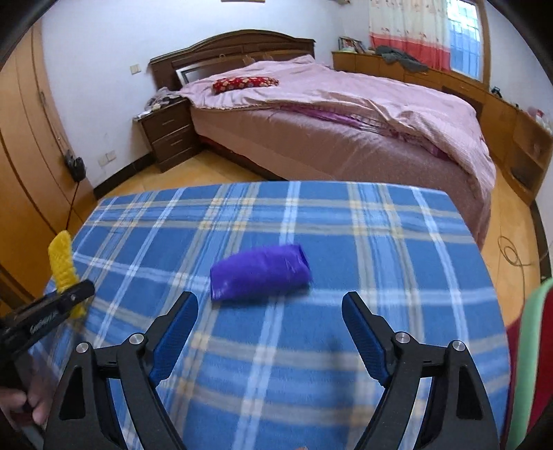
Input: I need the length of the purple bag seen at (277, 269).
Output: It comes to about 6.9 cm.
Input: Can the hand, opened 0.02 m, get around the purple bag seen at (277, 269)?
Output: No
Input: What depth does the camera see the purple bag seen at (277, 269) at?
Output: About 14.0 cm.
